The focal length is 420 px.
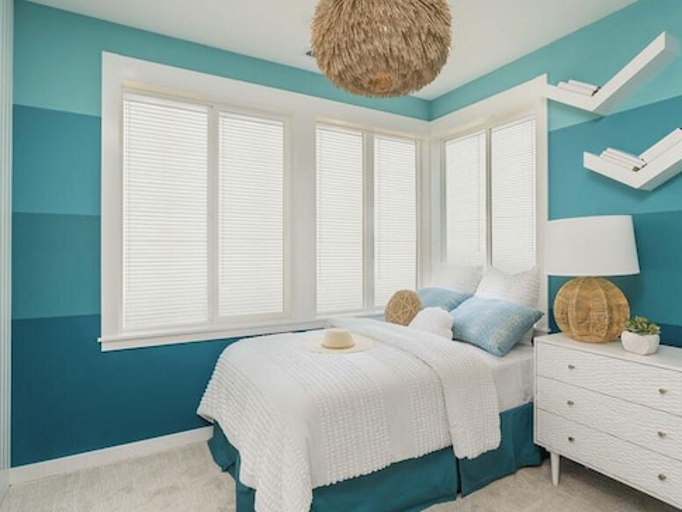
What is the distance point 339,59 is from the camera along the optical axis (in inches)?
63.9

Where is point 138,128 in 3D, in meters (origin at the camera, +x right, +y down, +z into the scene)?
(-1.38, -0.88, 3.00)

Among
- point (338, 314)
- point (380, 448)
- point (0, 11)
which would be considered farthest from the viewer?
point (338, 314)

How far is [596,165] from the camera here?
98.5 inches

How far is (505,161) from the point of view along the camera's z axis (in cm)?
332

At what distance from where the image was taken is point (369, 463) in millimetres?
1915

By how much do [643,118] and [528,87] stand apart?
905 mm

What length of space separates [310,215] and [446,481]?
2.15m

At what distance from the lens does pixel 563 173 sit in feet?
9.24

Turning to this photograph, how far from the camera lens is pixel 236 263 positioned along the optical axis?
10.9 feet

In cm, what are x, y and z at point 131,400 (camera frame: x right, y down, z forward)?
(-136, 94, 293)

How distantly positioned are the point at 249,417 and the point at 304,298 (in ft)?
4.81

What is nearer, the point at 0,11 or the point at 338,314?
the point at 0,11

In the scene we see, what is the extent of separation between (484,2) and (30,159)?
2.87 meters

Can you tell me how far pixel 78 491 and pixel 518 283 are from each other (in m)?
2.97

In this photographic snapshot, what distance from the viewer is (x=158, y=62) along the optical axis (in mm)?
2991

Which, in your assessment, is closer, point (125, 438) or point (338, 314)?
point (125, 438)

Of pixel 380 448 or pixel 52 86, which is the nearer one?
pixel 380 448

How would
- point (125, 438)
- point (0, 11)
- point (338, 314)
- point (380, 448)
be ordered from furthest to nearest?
point (338, 314)
point (125, 438)
point (0, 11)
point (380, 448)

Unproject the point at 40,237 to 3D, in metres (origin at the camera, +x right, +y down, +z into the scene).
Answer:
(-1.79, -0.12, 2.69)

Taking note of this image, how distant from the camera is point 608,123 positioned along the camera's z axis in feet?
8.28

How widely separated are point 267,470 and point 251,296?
67.4 inches

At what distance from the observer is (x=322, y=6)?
5.35 feet
